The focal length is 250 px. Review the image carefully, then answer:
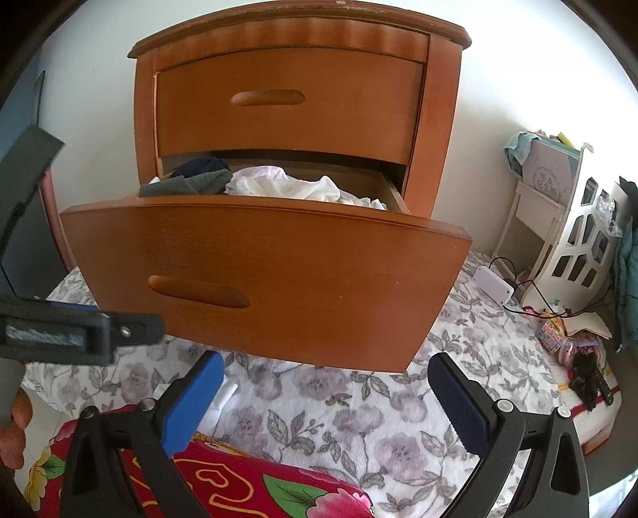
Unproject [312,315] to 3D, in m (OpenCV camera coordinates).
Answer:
(-0.008, 0.026, 0.180)

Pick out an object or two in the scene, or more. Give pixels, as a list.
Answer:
- black cable [533, 314]

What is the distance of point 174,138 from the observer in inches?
10.83

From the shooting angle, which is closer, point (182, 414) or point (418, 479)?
point (182, 414)

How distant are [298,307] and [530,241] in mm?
909

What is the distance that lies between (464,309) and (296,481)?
48.6 cm

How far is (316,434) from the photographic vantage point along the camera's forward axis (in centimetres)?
26.7

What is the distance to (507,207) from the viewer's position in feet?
2.02

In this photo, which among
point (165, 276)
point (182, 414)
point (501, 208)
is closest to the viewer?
point (182, 414)

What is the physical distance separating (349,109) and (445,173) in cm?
48.6

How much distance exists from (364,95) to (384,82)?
0.104 ft

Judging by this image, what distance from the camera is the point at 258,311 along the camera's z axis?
0.18 meters

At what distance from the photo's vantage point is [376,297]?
0.536 ft

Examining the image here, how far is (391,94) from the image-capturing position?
0.750 feet

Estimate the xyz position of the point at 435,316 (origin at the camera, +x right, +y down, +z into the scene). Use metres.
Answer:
(0.084, 0.027, 0.169)

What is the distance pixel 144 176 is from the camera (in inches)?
11.94

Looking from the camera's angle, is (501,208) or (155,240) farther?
(501,208)

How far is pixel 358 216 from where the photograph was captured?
13.1cm
